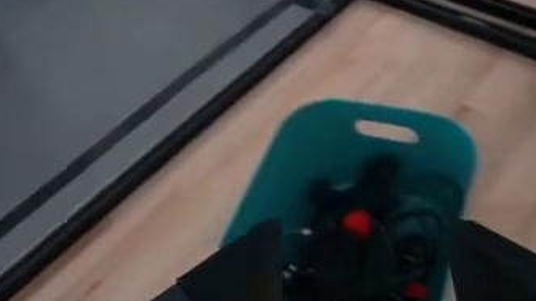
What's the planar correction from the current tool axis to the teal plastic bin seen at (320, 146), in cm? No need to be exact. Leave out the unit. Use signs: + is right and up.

(-2, -12)

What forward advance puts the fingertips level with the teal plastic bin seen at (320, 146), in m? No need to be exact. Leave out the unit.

0.43

